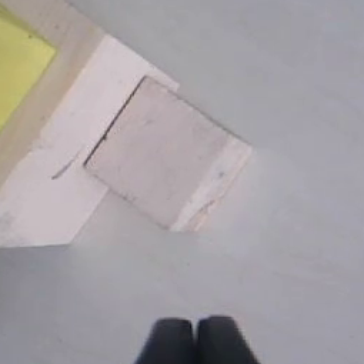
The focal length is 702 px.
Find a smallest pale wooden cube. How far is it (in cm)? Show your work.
Position in the image: (163, 150)
Endpoints: (134, 205), (200, 112)
Size in the image = sqrt((200 - 134)^2 + (205 - 112)^2) = 114 px
Physical size: about 3.9 cm
Depth = focal length * physical size / size in the image = 702 * 3.9 / 114 = 24.0 cm
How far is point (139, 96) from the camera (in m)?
0.243
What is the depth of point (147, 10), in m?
0.289
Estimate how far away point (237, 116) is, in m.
0.275
